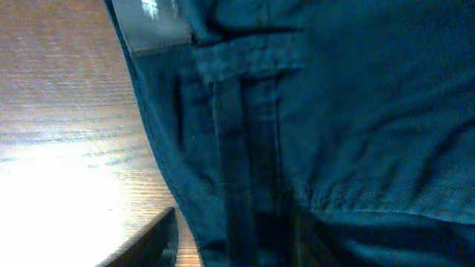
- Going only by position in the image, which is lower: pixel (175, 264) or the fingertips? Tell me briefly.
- In the image, pixel (175, 264) appears lower than the fingertips.
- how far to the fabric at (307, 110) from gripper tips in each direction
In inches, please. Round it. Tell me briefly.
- Go 2 in right, 1 in up and 2 in forward.
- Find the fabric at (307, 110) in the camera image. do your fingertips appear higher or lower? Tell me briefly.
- The fingertips are lower in the camera image.
